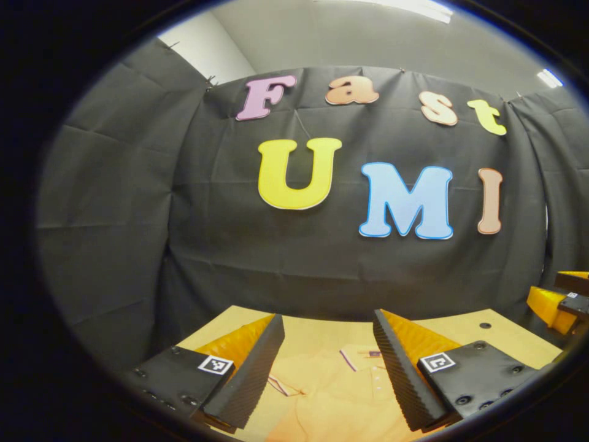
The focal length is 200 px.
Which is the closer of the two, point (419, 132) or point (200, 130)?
point (419, 132)

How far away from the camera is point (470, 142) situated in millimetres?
576

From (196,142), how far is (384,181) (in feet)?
3.310

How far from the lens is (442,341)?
2.63 inches

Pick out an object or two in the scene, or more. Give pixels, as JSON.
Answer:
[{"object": "shirt", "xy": [327, 393]}, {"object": "table", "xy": [505, 337]}]

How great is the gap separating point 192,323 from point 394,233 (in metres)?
1.174

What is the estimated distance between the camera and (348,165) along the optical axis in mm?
758

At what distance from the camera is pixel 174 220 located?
36.07 inches

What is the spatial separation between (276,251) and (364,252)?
1.160 feet

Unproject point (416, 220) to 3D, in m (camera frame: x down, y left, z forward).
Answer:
(-0.006, -0.474, 0.663)

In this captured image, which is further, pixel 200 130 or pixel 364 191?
pixel 200 130

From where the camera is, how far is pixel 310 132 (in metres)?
0.806

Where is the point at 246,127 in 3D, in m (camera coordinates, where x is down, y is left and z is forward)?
(-0.537, 0.266, 0.881)

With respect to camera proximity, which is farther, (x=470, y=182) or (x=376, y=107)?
(x=376, y=107)

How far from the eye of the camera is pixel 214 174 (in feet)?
2.911

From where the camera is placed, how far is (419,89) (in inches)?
26.42

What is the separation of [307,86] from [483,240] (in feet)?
4.060

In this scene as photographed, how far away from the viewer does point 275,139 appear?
0.840 metres
